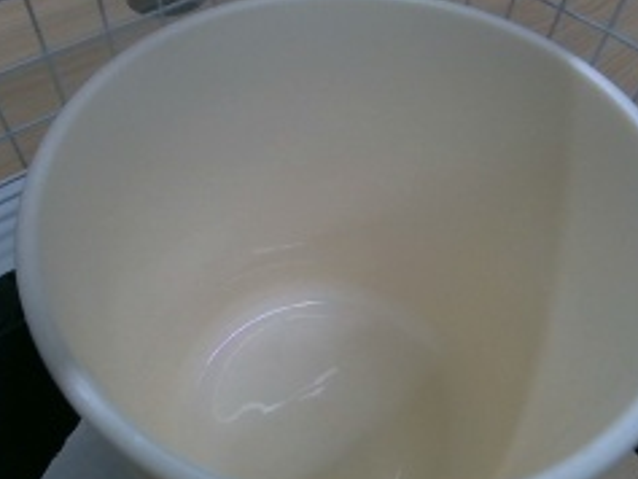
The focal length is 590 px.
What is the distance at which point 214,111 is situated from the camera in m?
0.106

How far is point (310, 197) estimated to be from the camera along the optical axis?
139mm

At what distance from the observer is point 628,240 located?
3.35 inches

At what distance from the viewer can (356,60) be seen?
0.107 metres

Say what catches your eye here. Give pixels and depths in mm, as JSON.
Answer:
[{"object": "cream cup", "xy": [364, 262], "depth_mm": 154}]

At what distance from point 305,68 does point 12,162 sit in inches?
8.33

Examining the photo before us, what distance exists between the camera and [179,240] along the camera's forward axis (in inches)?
4.70

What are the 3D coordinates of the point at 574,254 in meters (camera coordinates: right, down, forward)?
(0.041, 0.002, 0.097)

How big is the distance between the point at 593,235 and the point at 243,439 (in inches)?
3.35

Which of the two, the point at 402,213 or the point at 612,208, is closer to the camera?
the point at 612,208

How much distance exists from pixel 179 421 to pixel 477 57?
97 mm

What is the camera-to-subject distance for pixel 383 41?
0.338 ft

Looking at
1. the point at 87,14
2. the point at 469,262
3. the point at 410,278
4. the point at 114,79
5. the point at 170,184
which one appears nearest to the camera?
the point at 114,79

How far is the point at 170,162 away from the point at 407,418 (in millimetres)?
80

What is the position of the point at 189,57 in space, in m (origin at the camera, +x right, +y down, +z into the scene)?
(-0.021, -0.030, 0.095)

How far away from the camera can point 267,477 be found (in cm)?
12.5

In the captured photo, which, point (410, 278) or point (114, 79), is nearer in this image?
point (114, 79)

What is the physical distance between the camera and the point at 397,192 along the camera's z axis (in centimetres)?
13.3
